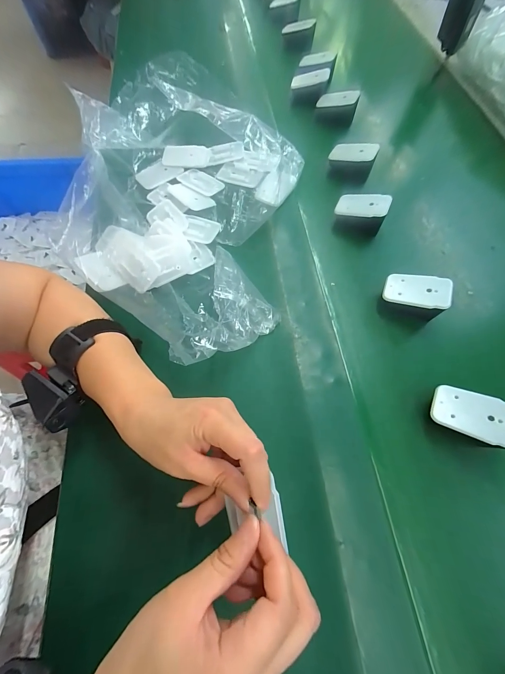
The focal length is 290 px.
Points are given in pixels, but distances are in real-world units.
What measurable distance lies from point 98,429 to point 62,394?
6.0 cm

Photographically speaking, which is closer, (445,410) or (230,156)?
(445,410)

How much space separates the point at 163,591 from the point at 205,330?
0.216 metres

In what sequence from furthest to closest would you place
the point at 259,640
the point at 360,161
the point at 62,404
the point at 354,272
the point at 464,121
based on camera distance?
the point at 464,121 > the point at 360,161 > the point at 354,272 > the point at 62,404 > the point at 259,640

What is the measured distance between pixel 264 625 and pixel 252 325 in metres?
0.249

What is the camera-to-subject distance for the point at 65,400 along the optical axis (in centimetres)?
24.5

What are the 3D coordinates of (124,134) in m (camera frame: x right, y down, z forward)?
(-0.159, -0.250, 0.356)

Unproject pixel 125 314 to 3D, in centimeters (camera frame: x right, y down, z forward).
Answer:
(-14.5, -2.6, 32.7)

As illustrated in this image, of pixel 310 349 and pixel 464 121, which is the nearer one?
pixel 310 349

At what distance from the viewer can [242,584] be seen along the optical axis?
0.188m

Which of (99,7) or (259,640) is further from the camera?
(99,7)

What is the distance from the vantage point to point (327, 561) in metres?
0.248

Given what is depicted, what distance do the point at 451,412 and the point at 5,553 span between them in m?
0.373

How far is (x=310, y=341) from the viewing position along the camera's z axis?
1.079 ft

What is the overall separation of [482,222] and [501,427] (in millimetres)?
374

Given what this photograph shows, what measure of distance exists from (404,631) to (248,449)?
0.663ft

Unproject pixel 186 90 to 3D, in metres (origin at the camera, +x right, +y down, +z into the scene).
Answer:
(-0.087, -0.323, 0.377)

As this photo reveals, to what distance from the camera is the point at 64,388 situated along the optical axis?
0.256 metres

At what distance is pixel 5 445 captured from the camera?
198mm

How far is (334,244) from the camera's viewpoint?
1.304ft

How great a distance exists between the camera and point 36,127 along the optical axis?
1623 millimetres

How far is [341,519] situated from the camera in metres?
0.259

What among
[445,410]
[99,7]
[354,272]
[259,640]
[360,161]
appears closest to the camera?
[259,640]
